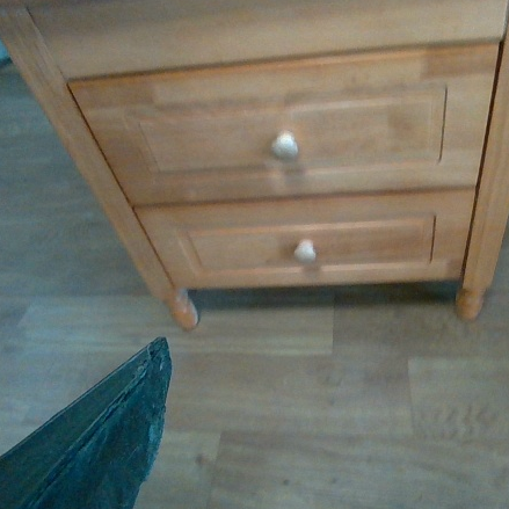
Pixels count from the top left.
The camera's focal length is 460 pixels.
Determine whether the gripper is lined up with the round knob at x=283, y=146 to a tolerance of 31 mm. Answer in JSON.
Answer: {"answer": false}
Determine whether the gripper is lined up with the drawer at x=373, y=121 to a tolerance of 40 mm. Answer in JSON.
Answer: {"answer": false}
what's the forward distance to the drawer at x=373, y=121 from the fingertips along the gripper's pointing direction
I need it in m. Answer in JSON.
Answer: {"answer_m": 0.34}
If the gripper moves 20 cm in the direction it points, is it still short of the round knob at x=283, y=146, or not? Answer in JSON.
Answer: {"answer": true}
